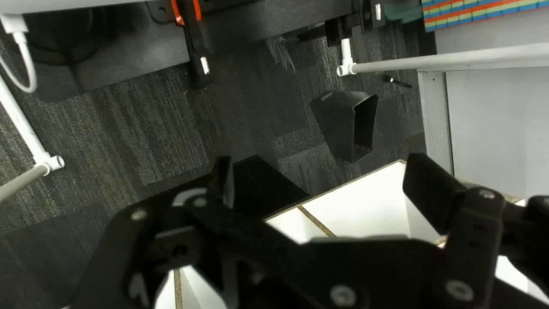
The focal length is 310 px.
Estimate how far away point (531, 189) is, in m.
1.23
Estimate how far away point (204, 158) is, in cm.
114.5
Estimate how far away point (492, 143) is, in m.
1.31
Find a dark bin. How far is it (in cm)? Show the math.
Pixel: (343, 124)
Endpoints: (317, 124), (373, 128)
Apparent span = sqrt((373 - 317)^2 + (128 - 124)^2) = 56 px
Real span ≈ 21.5 cm
Distance = focal length * real span / apparent span = 310 * 21.5 / 56 = 119.0 cm
